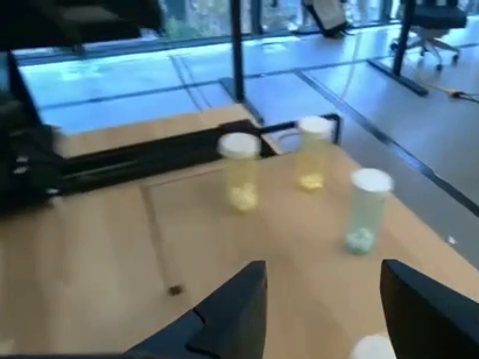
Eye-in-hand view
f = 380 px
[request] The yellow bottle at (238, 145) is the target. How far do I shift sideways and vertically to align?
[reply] left 0.052 m; up 0.002 m
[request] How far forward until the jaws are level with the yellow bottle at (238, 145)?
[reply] 0.183 m
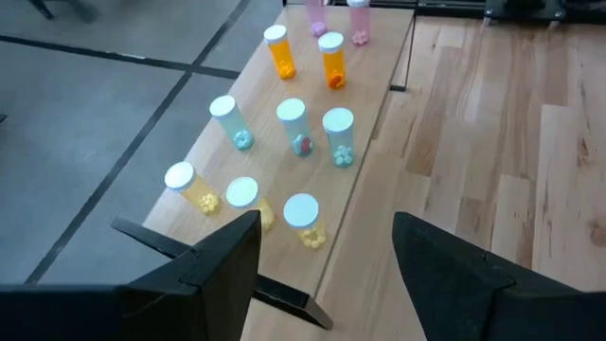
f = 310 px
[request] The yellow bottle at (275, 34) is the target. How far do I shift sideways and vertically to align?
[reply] left 0.045 m; up 0.085 m
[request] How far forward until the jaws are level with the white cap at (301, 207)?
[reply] 0.108 m
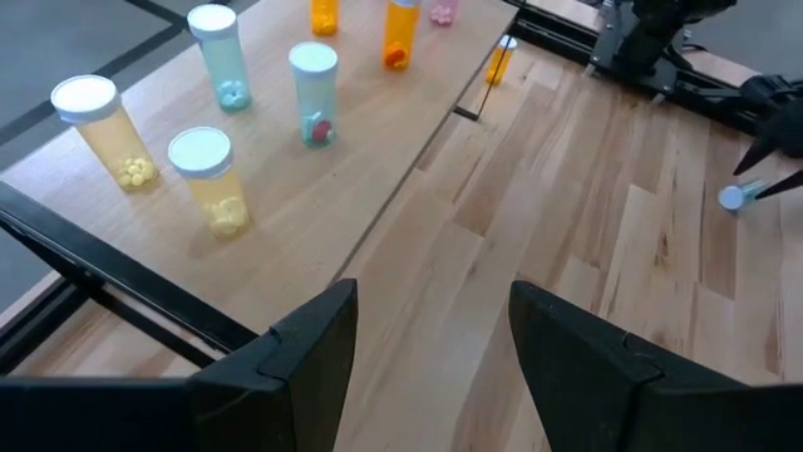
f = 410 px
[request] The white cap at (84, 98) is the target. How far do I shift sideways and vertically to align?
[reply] left 0.159 m; up 0.049 m
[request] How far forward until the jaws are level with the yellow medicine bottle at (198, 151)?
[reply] 0.085 m
